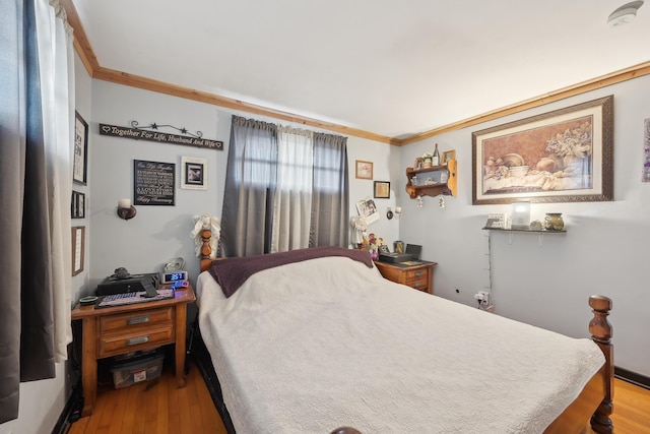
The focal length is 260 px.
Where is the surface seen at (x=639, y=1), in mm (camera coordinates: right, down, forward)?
(1561, -1069, 1304)

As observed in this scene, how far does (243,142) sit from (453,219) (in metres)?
2.49

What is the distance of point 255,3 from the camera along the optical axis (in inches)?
53.2

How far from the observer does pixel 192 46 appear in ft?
5.56

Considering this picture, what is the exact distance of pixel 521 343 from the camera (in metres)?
1.44

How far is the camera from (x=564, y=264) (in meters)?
2.27

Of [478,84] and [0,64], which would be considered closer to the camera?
[0,64]

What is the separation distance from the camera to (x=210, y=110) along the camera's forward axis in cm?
246

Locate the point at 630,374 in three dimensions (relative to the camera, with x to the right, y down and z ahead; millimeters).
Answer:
(2279, 1176, 1961)

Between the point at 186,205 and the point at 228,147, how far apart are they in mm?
669

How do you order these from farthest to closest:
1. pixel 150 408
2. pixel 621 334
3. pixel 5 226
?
pixel 621 334, pixel 150 408, pixel 5 226

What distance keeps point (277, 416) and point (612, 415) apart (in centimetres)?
219

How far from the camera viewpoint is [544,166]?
239 cm

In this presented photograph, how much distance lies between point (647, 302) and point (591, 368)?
1169 mm

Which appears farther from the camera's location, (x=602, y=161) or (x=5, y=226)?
(x=602, y=161)

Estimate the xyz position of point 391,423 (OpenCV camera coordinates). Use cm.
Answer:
(22, 69, 88)

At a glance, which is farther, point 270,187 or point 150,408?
point 270,187

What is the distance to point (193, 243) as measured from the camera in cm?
239

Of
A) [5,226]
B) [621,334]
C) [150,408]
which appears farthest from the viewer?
[621,334]

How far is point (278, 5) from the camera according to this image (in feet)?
4.46

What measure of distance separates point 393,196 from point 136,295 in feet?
10.1

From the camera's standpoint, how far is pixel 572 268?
223 centimetres

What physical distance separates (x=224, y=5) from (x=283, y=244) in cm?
196
